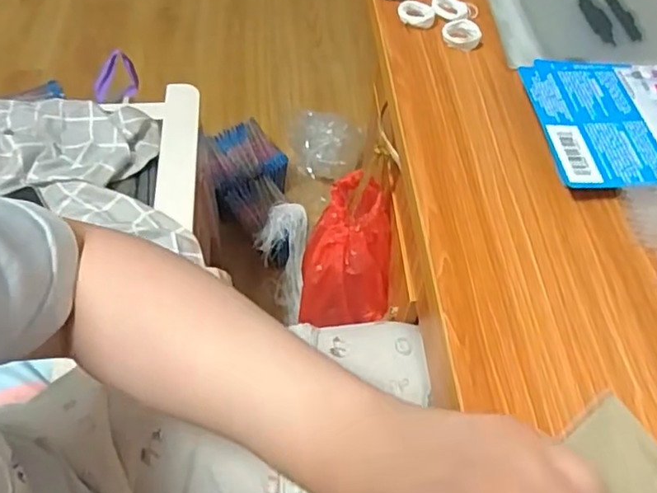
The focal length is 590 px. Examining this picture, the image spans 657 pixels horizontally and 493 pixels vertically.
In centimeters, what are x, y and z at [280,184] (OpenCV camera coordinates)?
(-10.1, -13.9, 126.2)

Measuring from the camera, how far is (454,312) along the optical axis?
35.7 centimetres

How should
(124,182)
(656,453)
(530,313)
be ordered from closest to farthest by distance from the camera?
(656,453) → (530,313) → (124,182)

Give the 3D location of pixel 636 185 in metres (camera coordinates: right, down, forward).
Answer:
(0.208, -0.043, 0.391)

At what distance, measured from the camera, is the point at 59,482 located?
402 mm

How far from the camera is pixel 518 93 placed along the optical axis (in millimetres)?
464

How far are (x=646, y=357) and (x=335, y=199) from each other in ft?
1.363

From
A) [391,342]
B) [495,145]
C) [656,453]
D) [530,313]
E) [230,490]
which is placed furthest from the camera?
[391,342]

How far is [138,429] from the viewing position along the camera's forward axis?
19.10 inches

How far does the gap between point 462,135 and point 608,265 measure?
13.6cm

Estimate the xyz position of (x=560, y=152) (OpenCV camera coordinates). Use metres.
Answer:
(0.160, -0.066, 0.397)

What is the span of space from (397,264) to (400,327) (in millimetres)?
96

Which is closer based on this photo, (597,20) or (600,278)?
(600,278)

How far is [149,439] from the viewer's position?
48.4 cm

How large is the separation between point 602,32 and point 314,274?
377 millimetres

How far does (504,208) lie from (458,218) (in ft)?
0.111

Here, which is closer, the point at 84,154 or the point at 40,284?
the point at 40,284

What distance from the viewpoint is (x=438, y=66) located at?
466 millimetres

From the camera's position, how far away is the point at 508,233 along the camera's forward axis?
0.379 metres

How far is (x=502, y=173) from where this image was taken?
413 millimetres

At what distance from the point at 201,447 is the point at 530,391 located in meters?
0.268

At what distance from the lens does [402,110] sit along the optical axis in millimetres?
442
